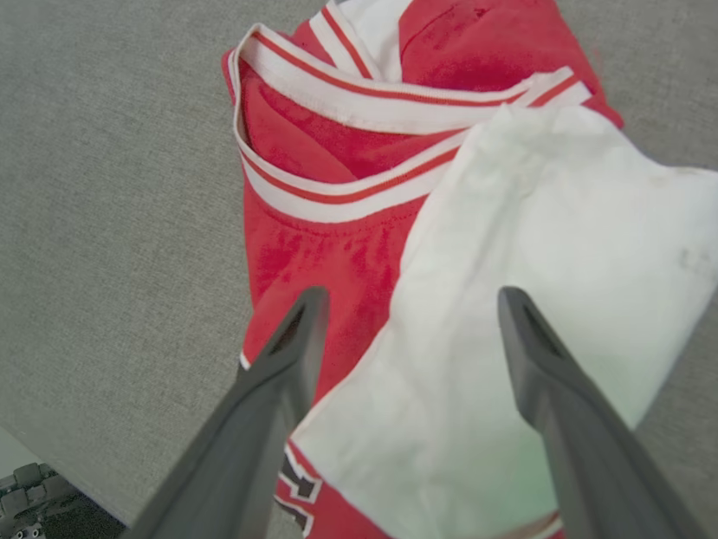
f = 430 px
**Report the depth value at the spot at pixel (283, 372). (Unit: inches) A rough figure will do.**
3 in

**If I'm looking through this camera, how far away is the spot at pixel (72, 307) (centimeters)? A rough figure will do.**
22 cm

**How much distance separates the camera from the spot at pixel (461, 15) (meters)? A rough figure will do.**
0.18 m

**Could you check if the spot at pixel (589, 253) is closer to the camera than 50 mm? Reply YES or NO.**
NO

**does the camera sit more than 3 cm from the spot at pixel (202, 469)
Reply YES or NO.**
YES

